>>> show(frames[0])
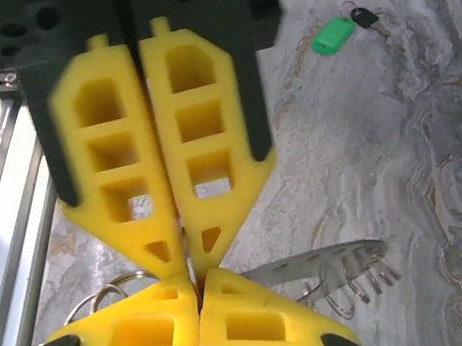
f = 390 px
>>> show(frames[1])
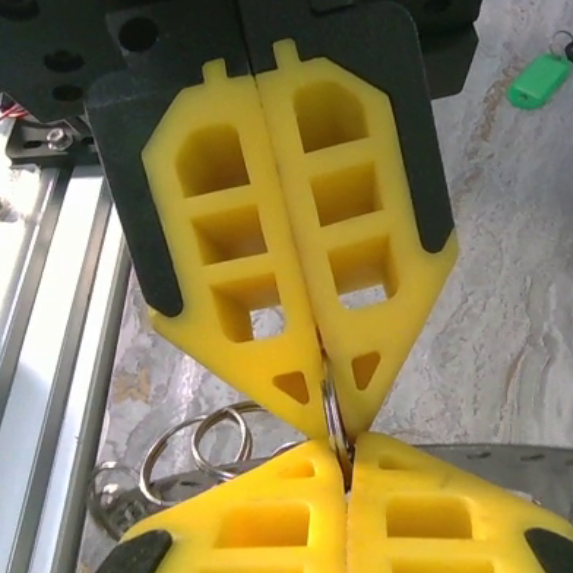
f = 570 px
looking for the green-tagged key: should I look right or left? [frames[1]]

right

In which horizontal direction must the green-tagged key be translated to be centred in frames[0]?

left

